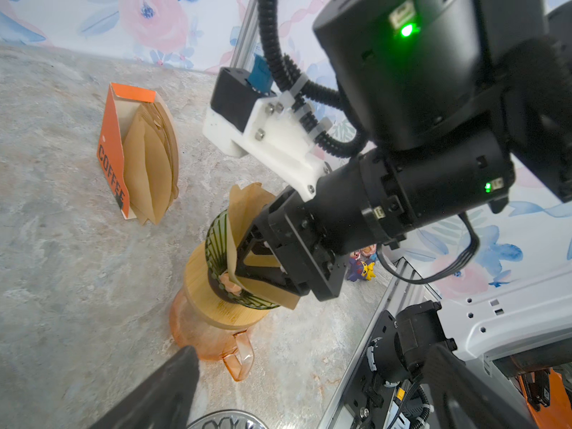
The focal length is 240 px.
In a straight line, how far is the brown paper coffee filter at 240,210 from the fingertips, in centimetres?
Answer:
12.4 centimetres.
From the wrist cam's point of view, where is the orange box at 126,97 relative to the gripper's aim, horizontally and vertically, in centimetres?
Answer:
23.7 centimetres to the left, then 8.1 centimetres up.
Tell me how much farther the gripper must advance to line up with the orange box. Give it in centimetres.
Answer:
28.1 centimetres.
